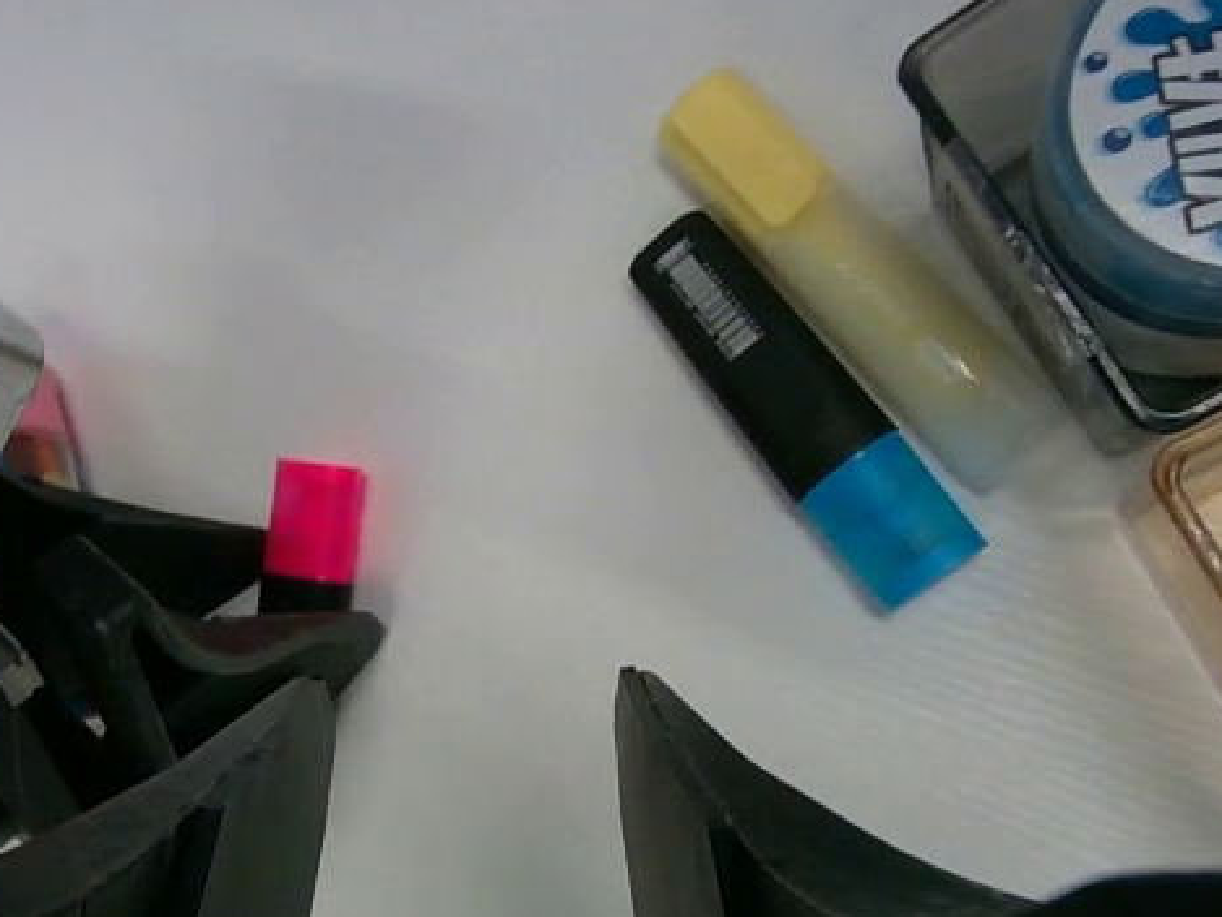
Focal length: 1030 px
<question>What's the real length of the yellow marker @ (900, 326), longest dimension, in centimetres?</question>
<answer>Approximately 11.1 centimetres.</answer>
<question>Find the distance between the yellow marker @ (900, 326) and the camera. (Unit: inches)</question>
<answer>Approximately 8.8 inches.</answer>
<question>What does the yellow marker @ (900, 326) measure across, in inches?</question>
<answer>My estimate is 1.0 inches.</answer>
